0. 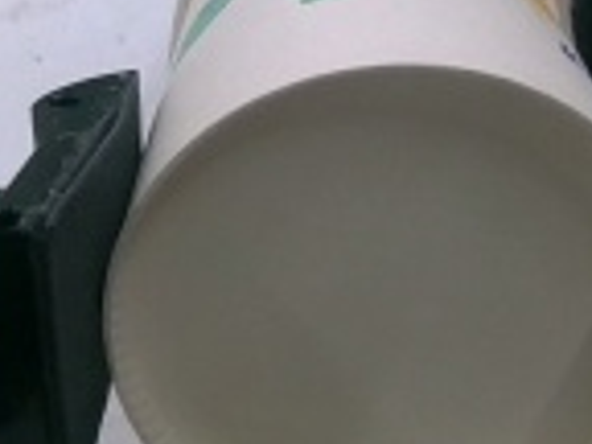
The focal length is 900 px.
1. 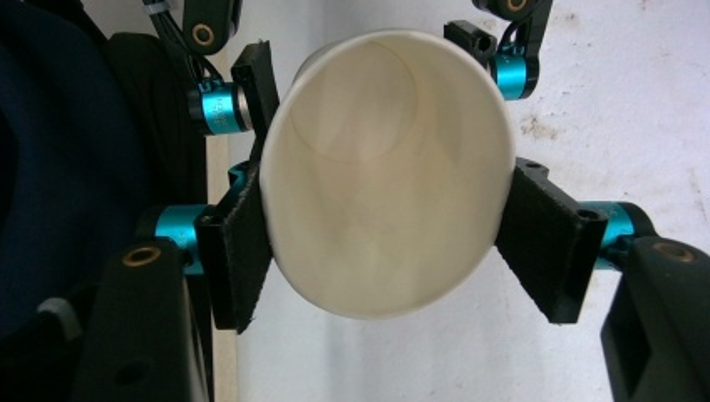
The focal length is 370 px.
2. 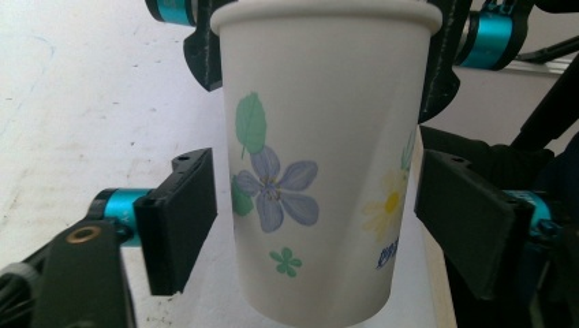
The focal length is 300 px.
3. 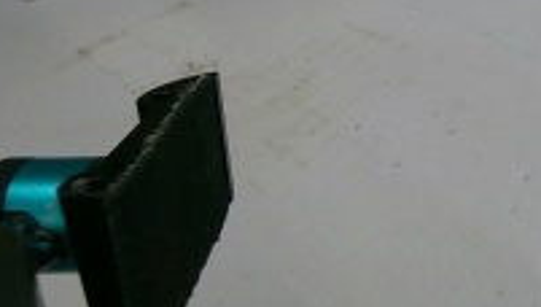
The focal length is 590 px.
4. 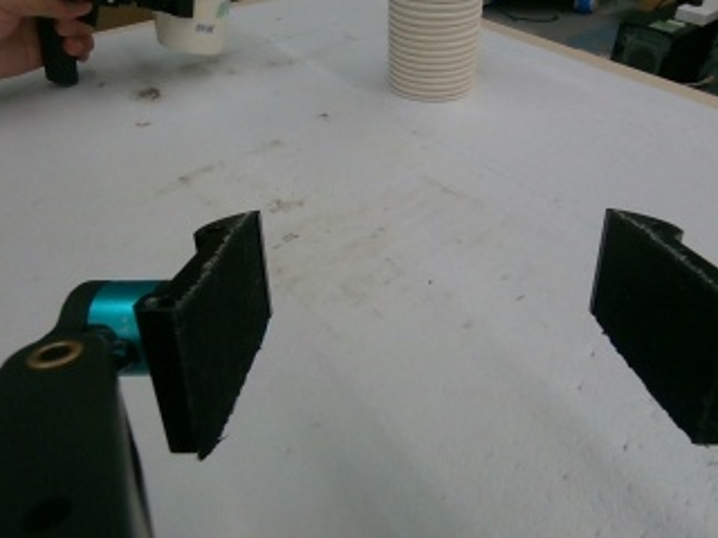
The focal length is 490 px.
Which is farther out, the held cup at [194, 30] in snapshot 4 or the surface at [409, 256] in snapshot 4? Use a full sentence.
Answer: Of the held cup at [194, 30] in snapshot 4 and the surface at [409, 256] in snapshot 4, the one farther from the camera is the held cup at [194, 30] in snapshot 4.
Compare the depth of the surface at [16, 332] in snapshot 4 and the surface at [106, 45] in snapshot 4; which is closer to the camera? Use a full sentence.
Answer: In the comparison between the surface at [16, 332] in snapshot 4 and the surface at [106, 45] in snapshot 4, the closer to the camera is the surface at [16, 332] in snapshot 4.
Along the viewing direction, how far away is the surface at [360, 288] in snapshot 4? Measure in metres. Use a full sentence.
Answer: The surface at [360, 288] in snapshot 4 appears at a camera distance of 0.243 m.
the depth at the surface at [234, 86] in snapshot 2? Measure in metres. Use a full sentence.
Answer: Seen from the camera, the surface at [234, 86] in snapshot 2 lies at a depth of 0.070 m.
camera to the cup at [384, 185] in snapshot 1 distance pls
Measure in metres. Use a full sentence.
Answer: Along the camera's viewing axis, the cup at [384, 185] in snapshot 1 is 0.140 m out.
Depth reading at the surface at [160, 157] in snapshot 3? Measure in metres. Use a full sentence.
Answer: In camera coordinates, the surface at [160, 157] in snapshot 3 has a depth of 0.089 m.
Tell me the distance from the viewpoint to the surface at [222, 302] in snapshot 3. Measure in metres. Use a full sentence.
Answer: The surface at [222, 302] in snapshot 3 appears at a camera distance of 0.221 m.
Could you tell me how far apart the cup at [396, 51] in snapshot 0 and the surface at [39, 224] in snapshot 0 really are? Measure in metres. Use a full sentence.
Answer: The Euclidean distance from the cup at [396, 51] in snapshot 0 to the surface at [39, 224] in snapshot 0 measures 0.033 m.
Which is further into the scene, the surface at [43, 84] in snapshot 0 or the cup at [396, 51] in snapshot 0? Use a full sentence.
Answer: Given the surface at [43, 84] in snapshot 0 and the cup at [396, 51] in snapshot 0, the farther one from the lens is the surface at [43, 84] in snapshot 0.
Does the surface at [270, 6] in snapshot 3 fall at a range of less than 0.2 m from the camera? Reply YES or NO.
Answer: NO
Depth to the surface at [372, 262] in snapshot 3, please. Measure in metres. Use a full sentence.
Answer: From the look of it, the surface at [372, 262] in snapshot 3 is 0.220 m from the camera.
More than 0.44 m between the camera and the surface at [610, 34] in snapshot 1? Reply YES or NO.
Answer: NO
